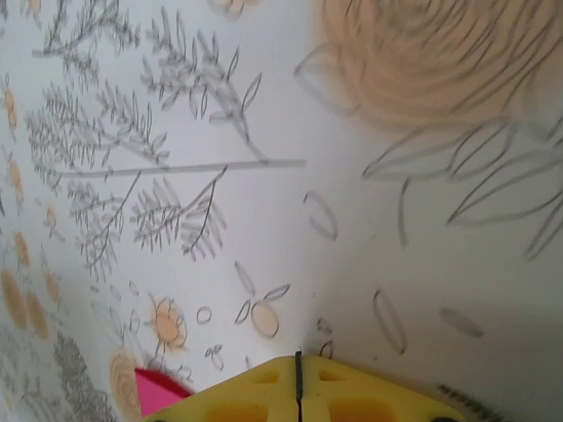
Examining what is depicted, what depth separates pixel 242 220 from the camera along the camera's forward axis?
0.098 metres

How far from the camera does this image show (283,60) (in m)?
0.081

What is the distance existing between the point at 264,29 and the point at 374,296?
0.058 metres

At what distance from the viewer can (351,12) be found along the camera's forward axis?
0.228 feet

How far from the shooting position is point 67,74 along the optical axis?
0.145 meters

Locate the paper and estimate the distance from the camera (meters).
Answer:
(159, 389), 0.139 meters

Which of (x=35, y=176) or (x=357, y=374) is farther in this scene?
(x=35, y=176)

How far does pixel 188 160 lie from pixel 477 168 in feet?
0.239

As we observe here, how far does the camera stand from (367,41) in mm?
69

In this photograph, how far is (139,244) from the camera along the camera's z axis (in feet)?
0.440

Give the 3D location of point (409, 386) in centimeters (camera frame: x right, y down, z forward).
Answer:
(2.5, 3.4, 7.6)

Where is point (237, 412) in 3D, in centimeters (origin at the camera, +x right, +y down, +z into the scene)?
(-0.8, 3.6, 7.0)

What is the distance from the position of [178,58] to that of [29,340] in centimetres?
23.4

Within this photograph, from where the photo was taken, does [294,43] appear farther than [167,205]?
No

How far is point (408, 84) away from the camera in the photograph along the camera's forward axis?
6.5 cm

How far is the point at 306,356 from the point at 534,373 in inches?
1.72

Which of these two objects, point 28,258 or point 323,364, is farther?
point 28,258

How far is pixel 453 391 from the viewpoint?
7.0 cm
